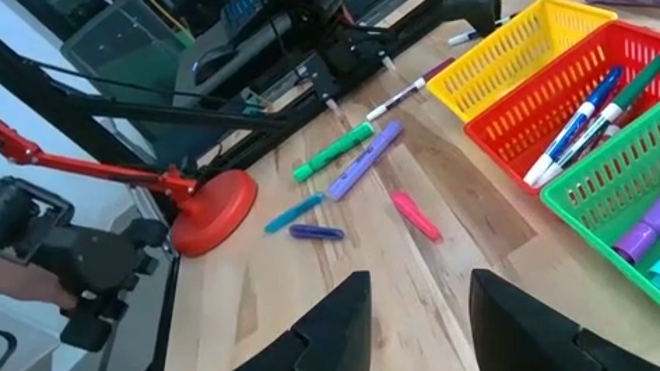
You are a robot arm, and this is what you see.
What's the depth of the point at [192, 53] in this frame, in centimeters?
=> About 138.3 cm from the camera.
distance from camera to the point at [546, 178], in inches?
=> That's 13.3 in.
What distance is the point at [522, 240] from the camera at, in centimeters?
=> Roughly 33.5 cm from the viewpoint.
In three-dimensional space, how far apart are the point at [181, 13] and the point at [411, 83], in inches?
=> approx 131.9 in
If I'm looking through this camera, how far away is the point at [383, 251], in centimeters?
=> Around 42.6 cm.
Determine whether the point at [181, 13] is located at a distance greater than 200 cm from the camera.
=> Yes.
